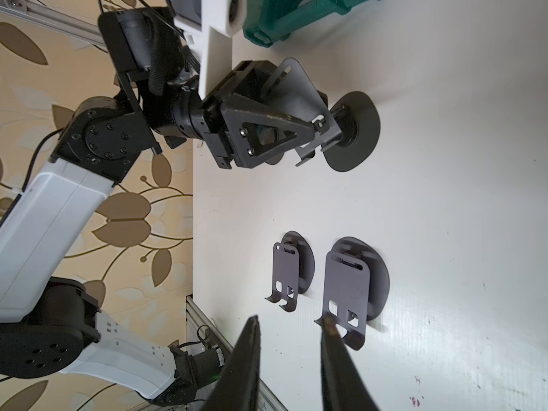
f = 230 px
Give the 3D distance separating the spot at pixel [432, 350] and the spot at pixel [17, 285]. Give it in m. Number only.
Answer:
0.434
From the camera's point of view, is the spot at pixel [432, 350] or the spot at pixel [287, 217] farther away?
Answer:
spot at pixel [287, 217]
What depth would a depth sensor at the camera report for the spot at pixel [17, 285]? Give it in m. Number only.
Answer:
0.277
